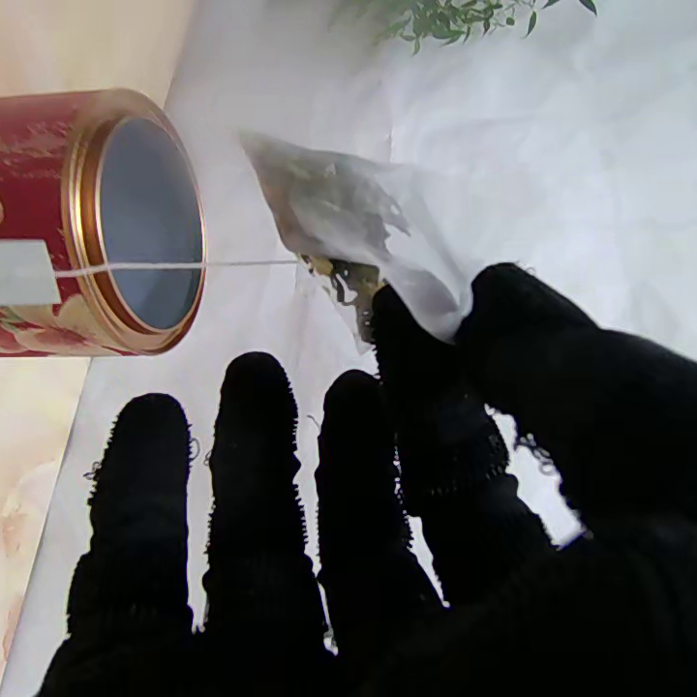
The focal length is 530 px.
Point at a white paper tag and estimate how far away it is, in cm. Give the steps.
Pixel: (2, 272)
Opposite edges: (2, 239), (3, 306)
Span in the image = sqrt((3 - 2)^2 + (306 - 239)^2) = 67 px
Real span ≈ 2.2 cm
Depth = focal length * real span / span in the image = 530 * 2.2 / 67 = 17.4 cm
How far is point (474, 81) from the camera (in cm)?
55.1
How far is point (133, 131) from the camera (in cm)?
19.8
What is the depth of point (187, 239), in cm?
24.0
